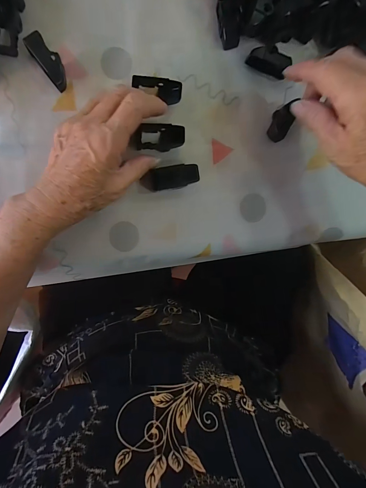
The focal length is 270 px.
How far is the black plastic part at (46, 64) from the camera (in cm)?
26.6
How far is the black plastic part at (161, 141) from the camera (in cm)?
28.2
